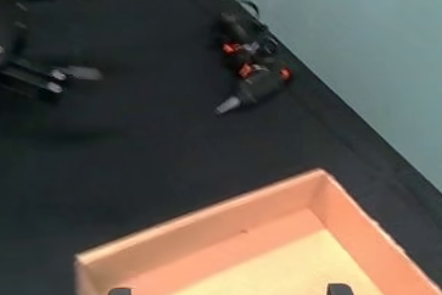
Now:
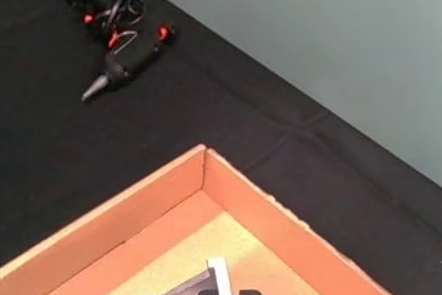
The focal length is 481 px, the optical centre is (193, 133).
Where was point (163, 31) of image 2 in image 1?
[285, 72]
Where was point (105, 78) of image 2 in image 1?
[238, 100]
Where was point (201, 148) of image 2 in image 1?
[320, 171]
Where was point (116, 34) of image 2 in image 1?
[247, 66]
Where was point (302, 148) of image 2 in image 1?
[391, 194]
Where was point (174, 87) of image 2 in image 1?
[289, 120]
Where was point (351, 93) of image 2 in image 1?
[417, 164]
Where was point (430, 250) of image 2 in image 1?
out of view
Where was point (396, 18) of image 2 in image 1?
out of view
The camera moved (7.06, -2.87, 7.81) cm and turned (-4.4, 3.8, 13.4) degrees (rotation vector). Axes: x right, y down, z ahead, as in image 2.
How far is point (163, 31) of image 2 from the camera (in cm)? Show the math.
Match in image 1: (285, 72)
Lens distortion: small
Without the rotation = (285, 72) rotated by (4.4, -3.8, -13.4) degrees = (233, 19)
Disparity in x = 233 − 163 = 70 px
Pixels from centre = 233 − 193 = 40 px
Depth = (focal length × move right − pixels from centre × move ahead) ÷ disparity = (481 × 7.06 − 40 × 7.81) ÷ 70 = (3395.86 − 312.4) ÷ 70 = 3083.46 ÷ 70 = 44.0 cm
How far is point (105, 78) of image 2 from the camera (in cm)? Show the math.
Match in image 1: (238, 100)
Lens distortion: small
Without the rotation = (238, 100) rotated by (4.4, -3.8, -13.4) degrees = (193, 57)
Disparity in x = 193 − 105 = 88 px
Pixels from centre = 193 − 193 = 0 px
Depth = (focal length × move right − pixels from centre × move ahead) ÷ disparity = (481 × 7.06 − 0 × 7.81) ÷ 88 = (3395.86 − 0) ÷ 88 = 3395.86 ÷ 88 = 38.6 cm
